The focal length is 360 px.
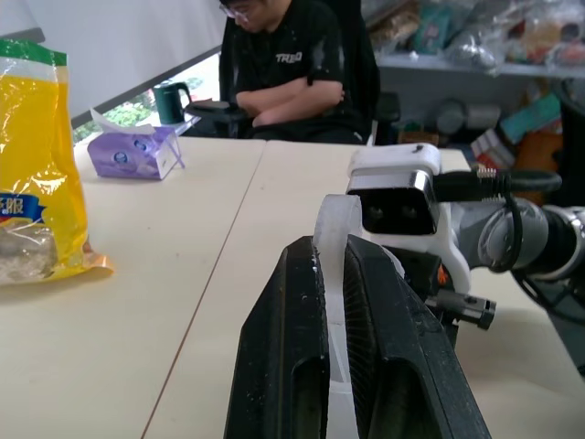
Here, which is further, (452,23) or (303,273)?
(452,23)

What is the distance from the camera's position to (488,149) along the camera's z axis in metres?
1.459

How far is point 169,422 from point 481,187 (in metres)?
0.284

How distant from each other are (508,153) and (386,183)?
4.879ft

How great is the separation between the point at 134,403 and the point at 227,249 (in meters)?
0.209

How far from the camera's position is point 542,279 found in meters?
0.305

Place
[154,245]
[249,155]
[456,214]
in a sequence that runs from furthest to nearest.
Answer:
[249,155] > [154,245] > [456,214]

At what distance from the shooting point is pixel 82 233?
0.415 metres

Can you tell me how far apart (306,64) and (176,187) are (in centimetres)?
71.4

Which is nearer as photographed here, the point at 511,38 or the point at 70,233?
the point at 70,233

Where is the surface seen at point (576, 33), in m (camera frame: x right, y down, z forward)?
(0.987, -0.655, 1.231)

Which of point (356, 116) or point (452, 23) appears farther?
point (452, 23)

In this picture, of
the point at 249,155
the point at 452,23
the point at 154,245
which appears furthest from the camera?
the point at 452,23

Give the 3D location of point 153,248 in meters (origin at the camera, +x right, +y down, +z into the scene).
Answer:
(-0.178, 0.034, 0.463)

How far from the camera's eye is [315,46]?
1.088 metres

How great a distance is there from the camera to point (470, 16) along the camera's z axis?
1.368m

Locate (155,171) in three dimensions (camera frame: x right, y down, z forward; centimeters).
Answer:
(-22.3, -8.3, 59.3)

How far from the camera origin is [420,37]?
1.438 meters

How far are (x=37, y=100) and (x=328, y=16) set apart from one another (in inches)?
37.90

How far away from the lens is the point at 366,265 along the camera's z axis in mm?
78

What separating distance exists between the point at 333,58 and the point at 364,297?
1149 mm

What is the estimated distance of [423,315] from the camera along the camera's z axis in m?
0.067

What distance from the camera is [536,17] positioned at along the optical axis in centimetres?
124.8
